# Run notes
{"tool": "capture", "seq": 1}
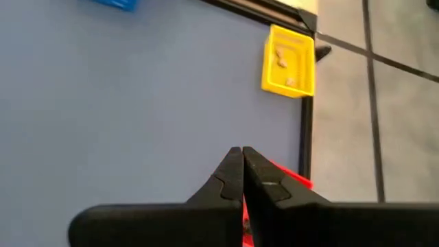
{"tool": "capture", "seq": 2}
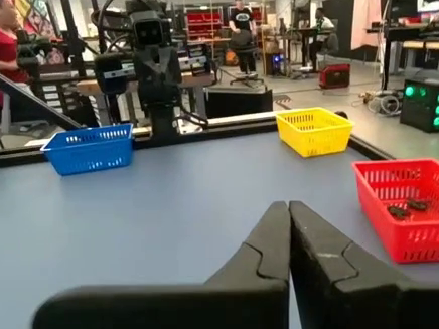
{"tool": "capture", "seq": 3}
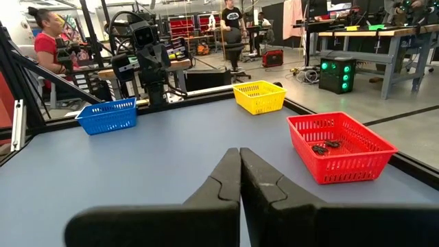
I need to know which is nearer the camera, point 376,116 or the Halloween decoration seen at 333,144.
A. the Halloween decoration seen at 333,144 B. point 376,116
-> A
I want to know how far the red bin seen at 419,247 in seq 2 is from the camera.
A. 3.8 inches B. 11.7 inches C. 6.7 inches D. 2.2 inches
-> B
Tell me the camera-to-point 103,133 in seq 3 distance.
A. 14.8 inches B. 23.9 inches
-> B
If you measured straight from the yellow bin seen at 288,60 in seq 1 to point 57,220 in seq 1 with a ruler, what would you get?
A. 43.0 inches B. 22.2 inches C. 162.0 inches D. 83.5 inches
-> B
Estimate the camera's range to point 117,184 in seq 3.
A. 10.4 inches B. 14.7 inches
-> B
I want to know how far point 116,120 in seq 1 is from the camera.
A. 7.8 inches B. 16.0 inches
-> B
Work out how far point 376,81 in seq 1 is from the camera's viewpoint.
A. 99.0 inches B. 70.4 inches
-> B
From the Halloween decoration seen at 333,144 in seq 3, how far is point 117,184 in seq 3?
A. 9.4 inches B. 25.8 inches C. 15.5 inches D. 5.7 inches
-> C
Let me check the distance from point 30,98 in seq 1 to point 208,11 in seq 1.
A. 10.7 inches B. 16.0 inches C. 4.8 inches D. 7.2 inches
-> B
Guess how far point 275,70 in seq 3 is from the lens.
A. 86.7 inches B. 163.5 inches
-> B
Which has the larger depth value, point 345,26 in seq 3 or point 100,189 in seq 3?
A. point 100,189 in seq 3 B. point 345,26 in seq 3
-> B
